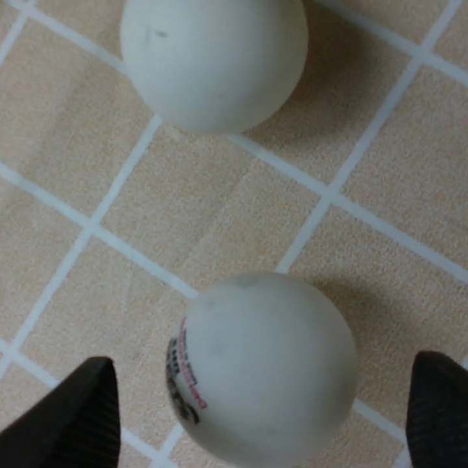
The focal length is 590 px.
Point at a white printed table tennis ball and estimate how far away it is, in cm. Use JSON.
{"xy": [262, 346], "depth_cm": 10.7}
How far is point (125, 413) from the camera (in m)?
0.150
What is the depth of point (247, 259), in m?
0.146
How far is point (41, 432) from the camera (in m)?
0.088
